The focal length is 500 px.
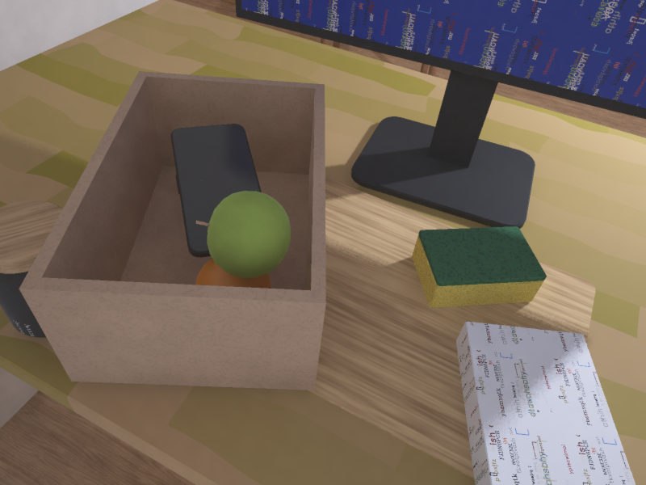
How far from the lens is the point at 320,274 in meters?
0.35

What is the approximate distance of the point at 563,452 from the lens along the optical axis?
0.36 metres

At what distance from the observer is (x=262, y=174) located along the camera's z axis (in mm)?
612

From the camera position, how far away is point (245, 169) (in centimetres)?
47.2

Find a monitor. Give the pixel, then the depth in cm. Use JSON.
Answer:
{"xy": [477, 58], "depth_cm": 54.3}

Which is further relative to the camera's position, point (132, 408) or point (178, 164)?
point (178, 164)

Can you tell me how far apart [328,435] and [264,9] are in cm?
48.8

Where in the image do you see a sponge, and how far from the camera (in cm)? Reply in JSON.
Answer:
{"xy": [476, 267], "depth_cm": 47.8}

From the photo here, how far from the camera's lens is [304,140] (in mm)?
582

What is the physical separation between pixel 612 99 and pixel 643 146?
27.9cm

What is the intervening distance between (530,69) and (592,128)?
0.30 m

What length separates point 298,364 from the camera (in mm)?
388

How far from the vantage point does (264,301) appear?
331mm

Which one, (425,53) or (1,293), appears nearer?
(1,293)

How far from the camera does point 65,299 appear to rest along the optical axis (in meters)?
0.33

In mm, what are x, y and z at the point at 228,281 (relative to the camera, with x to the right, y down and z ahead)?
(-77, 32, 403)

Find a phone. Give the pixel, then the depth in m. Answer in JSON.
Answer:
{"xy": [210, 175], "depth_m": 0.462}

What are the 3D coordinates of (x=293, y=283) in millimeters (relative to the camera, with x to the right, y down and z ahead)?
(-29, 41, 494)

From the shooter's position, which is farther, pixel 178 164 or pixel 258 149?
pixel 258 149

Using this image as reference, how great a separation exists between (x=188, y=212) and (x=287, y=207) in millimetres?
159
